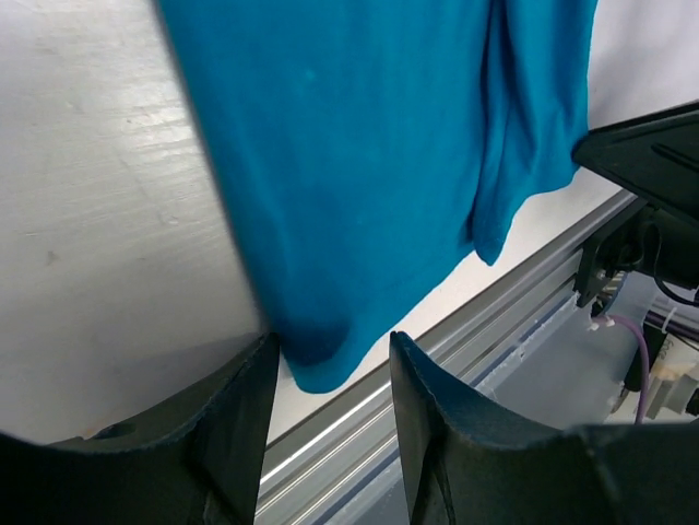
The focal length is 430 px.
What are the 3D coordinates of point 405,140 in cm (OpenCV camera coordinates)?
(1.8, -4.5, 15.3)

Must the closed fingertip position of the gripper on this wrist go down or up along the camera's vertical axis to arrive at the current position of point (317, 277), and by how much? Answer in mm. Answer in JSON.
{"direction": "up", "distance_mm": 21}

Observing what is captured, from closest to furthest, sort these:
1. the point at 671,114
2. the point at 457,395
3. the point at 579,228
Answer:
the point at 457,395 < the point at 671,114 < the point at 579,228

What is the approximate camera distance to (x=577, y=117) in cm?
20.9

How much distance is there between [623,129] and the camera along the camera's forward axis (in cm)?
21.3

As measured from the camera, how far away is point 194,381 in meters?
0.136

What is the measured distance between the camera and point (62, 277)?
9.8 cm

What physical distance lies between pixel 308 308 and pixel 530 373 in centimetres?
28.6

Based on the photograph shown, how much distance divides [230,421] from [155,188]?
59 millimetres

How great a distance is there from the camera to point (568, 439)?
3.4 cm

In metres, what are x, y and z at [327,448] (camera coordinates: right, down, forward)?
(-0.014, 0.086, 0.199)

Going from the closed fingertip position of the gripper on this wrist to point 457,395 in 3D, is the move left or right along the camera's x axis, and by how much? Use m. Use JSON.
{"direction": "right", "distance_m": 0.029}

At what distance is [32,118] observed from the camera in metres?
0.083

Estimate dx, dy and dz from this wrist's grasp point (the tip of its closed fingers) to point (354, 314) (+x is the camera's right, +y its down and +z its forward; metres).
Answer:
(0.007, -0.006, 0.019)

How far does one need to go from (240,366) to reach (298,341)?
0.047 m

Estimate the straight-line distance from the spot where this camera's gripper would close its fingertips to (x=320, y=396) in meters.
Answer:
0.049

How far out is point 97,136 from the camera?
0.092m

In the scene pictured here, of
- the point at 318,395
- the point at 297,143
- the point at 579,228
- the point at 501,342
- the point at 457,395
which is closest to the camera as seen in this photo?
the point at 457,395

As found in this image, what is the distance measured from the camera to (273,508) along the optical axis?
185 mm

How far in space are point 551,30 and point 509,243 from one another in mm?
116

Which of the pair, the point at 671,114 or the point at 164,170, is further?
the point at 671,114

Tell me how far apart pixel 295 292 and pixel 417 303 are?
7.1 centimetres

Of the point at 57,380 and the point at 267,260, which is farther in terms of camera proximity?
the point at 267,260

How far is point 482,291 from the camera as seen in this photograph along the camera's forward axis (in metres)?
0.253

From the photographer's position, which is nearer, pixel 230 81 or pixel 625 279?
pixel 230 81

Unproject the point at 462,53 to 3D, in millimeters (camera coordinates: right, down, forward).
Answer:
(39, -78, 154)
